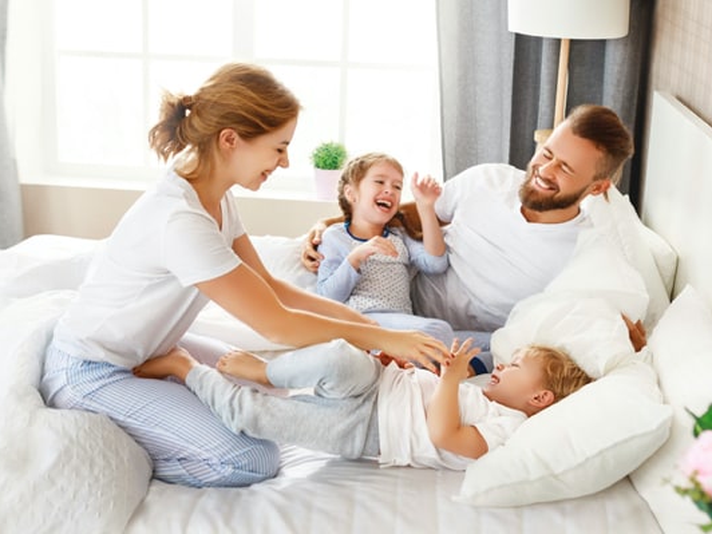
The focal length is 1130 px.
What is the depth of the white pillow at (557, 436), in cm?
187.7
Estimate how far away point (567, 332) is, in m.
2.311
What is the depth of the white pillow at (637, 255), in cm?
269.5
